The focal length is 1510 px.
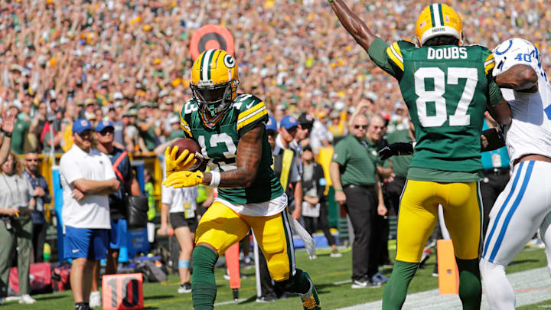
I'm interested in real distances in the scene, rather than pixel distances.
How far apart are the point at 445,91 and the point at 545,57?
158 feet

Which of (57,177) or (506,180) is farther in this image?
(57,177)

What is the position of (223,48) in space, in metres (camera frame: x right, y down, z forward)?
(-0.55, -1.14, 16.12)

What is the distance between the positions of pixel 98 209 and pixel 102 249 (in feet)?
1.33

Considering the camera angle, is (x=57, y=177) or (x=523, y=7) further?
(x=523, y=7)

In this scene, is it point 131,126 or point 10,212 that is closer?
point 10,212

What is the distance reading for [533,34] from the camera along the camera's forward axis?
5853cm

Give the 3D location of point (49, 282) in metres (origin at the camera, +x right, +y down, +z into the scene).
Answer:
(-2.91, 1.63, 19.36)

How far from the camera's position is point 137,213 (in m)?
19.4

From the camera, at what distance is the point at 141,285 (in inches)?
608

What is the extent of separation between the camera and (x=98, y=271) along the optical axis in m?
16.3

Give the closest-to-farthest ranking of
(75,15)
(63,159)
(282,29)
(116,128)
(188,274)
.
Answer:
(63,159) → (188,274) → (116,128) → (75,15) → (282,29)

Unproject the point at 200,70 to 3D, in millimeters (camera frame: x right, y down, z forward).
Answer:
(-487, -549, 9828)

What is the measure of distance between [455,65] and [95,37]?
1271 inches

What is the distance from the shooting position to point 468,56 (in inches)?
340

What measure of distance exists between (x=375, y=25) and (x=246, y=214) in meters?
47.4

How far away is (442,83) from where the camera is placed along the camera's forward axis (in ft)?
28.2

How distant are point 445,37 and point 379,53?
43 cm

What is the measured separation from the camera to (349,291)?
16562mm

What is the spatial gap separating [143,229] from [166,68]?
1771 centimetres

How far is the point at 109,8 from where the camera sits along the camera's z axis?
44344 millimetres

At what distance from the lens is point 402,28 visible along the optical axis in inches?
2280

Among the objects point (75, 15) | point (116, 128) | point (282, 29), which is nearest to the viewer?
point (116, 128)
